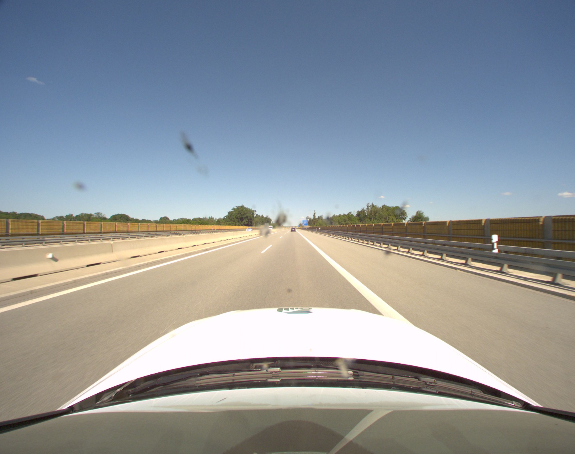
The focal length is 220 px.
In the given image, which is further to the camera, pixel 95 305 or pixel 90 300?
pixel 90 300

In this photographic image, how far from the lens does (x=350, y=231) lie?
95.4 feet

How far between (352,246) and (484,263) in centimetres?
867

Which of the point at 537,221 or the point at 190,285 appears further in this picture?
the point at 537,221

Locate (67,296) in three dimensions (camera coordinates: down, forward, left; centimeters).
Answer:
(161, 495, 514)

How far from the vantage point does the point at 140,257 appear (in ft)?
33.8

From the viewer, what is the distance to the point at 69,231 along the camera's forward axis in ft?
70.1

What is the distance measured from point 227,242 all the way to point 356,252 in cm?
1341

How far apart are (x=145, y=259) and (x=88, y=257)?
7.13ft

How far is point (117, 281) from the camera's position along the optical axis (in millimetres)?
6375

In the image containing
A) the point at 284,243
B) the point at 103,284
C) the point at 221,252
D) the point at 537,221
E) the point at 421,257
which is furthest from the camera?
the point at 284,243

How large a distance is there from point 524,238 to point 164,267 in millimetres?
12777

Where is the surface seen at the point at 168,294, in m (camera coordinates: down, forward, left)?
(1.58, 4.98, 2.86)

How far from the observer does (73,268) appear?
7.23m

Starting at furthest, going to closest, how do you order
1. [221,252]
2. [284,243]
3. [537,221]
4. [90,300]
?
[284,243]
[221,252]
[537,221]
[90,300]

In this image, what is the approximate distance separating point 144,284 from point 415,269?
859 centimetres

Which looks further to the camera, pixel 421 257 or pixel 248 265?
pixel 421 257

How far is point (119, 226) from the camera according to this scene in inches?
1084

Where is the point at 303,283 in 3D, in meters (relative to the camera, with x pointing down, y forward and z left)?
(1.55, 5.81, -0.32)

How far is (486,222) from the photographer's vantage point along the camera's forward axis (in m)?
8.72

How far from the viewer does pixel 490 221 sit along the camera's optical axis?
838 centimetres

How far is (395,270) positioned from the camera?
7360 millimetres

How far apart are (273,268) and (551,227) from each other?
8.69 meters
